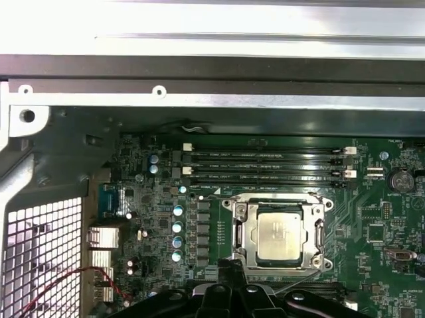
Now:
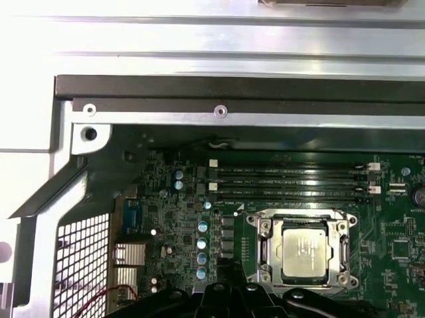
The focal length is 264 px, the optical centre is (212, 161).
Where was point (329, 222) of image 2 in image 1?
[304, 207]
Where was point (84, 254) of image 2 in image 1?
[51, 237]
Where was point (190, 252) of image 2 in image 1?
[167, 235]
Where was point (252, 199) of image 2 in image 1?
[228, 183]
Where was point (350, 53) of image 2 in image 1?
[334, 33]
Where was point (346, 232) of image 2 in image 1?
[321, 216]
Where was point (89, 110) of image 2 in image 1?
[25, 91]
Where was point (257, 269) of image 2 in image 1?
[233, 253]
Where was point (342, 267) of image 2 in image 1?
[316, 251]
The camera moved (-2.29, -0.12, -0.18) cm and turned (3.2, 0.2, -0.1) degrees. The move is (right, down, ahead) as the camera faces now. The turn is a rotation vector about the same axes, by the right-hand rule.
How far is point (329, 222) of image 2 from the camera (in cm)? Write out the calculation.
Match in image 1: (304, 207)
Lens distortion: small
Corrected for the turn = (304, 207) rotated by (-3.2, -0.2, 0.1) degrees = (304, 222)
Parallax in x = 304 - 329 = -25 px
Pixels from centre = 304 - 212 = 92 px
Depth = (focal length * move right - pixels from centre * move ahead) / parallax = (264 * (-2.29) - 92 * (-0.18)) / (-25) = (-604.56 - (-16.56)) / (-25) = -588 / (-25) = 23.5 cm
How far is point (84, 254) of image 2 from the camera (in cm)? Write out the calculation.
Match in image 1: (51, 237)
Lens distortion: small
Corrected for the turn = (51, 237) rotated by (-3.2, -0.2, 0.1) degrees = (47, 253)
Parallax in x = 47 - 84 = -37 px
Pixels from centre = 47 - 212 = -165 px
Depth = (focal length * move right - pixels from centre * move ahead) / parallax = (264 * (-2.29) - (-165) * (-0.18)) / (-37) = (-604.56 - 29.7) / (-37) = -634.26 / (-37) = 17.1 cm
